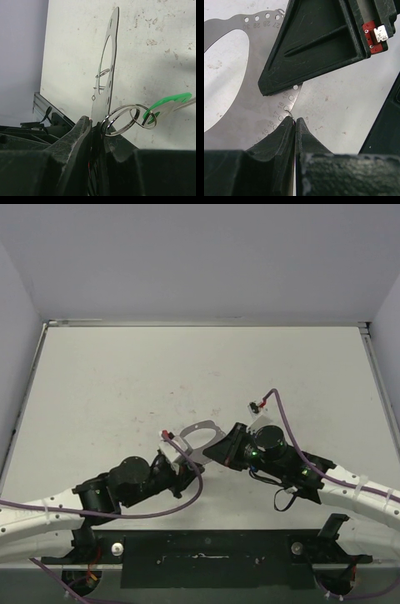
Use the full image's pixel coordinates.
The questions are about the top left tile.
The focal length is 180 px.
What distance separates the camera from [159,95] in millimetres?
277

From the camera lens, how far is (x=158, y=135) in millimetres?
280

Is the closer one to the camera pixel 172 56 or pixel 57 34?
pixel 172 56

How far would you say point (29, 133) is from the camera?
207 mm

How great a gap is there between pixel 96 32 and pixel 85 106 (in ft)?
0.576

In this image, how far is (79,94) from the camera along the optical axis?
46.7cm

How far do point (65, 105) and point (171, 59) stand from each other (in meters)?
0.347

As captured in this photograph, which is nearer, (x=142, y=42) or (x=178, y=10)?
(x=178, y=10)

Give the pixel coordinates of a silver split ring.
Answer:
(122, 118)

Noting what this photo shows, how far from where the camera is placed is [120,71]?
1.132 feet

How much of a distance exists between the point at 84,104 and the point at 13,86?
0.366m

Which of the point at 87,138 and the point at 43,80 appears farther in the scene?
the point at 43,80

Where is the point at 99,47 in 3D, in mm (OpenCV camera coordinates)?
(4, -111, 394)

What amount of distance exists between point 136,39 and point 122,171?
0.981 ft

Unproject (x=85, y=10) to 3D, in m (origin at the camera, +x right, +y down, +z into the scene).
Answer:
(-0.030, -0.215, 0.435)

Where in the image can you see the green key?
[167,102]

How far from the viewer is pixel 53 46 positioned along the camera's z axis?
59.0cm

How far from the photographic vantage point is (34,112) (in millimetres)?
735

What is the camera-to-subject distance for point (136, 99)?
31.5 centimetres
